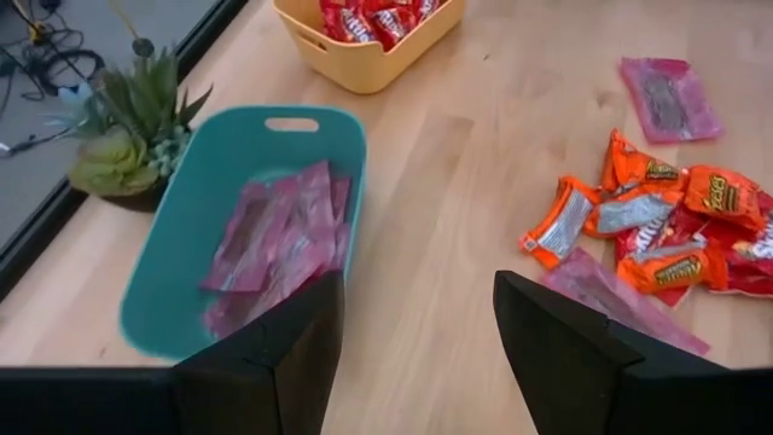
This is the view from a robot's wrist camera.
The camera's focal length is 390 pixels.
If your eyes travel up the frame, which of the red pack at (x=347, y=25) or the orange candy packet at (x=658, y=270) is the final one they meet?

The red pack.

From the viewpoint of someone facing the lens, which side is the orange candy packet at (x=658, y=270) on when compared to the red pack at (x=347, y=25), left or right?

Left.

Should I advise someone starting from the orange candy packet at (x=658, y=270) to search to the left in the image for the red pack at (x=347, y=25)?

Yes.

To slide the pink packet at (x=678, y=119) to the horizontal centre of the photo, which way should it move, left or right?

Left.

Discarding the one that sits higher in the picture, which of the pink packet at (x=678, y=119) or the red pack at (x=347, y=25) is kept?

The pink packet.

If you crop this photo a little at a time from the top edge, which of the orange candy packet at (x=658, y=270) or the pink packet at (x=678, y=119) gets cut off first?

The pink packet.

